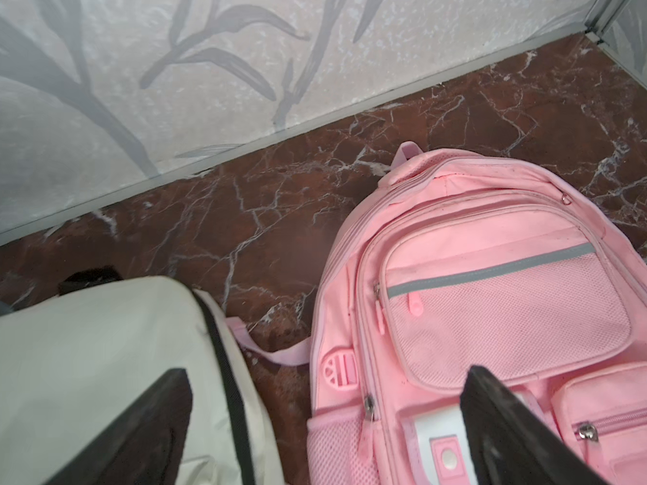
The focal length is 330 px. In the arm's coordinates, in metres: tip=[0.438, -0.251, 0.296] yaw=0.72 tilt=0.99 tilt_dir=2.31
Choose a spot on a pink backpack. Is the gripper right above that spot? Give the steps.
Pink backpack: pixel (480, 268)
Spot straight below the gripper: (335, 395)
Gap right in the image ~ 0.153 m
Gap up in the image ~ 0.106 m
Image right, in the arm's axes = (cos(yaw), sin(yaw)) = (cos(0.72), sin(0.72)) = (0.752, 0.659)
Image up, in the arm's axes = (-sin(yaw), cos(yaw)) = (-0.659, 0.752)
Move = gap right * image right + gap up * image up = 0.153 * (0.752, 0.659) + 0.106 * (-0.659, 0.752) = (0.045, 0.181) m
New position = tip + move = (0.438, -0.251) + (0.045, 0.181) = (0.483, -0.070) m
Distance to move = sqrt(0.045**2 + 0.181**2) = 0.187 m
Lined up (within 0.02 m)? 0.187 >= 0.02, so no
